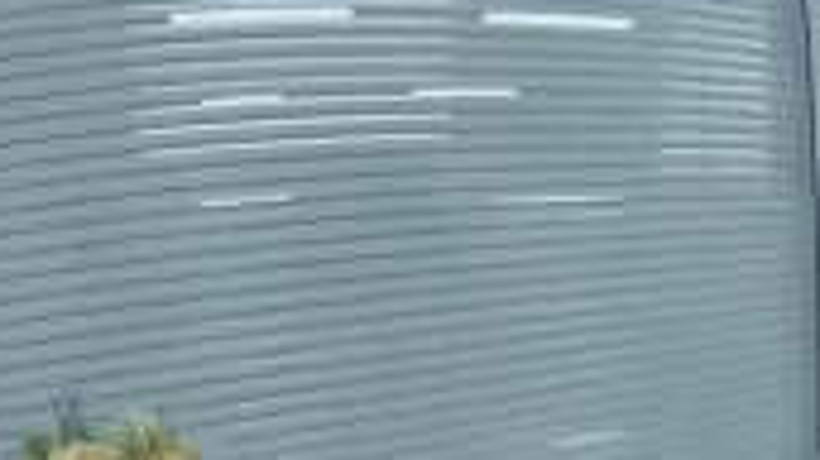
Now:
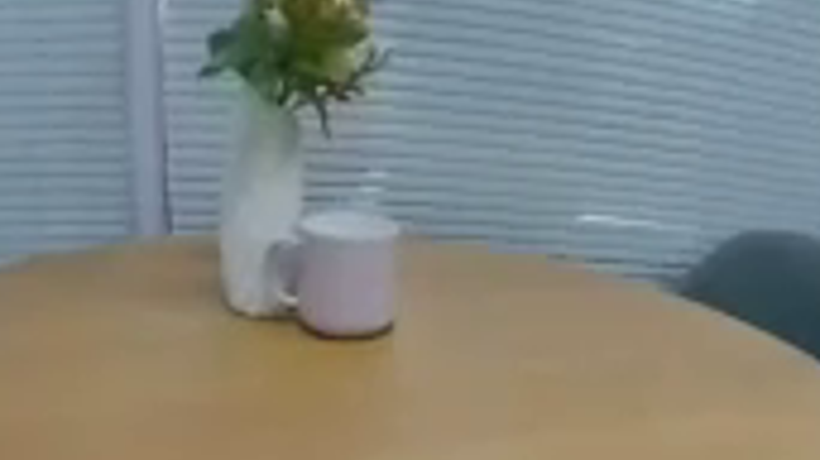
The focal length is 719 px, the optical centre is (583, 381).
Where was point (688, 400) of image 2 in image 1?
out of view
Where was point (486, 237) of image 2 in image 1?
out of view
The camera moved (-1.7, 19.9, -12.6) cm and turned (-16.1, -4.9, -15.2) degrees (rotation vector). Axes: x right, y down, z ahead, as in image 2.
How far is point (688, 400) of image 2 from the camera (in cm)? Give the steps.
Match in image 1: out of view, so can't triangulate
Depth by eye ≈ 60.5 cm
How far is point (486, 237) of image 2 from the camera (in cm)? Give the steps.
Match in image 1: out of view, so can't triangulate
Depth by eye ≈ 102.2 cm
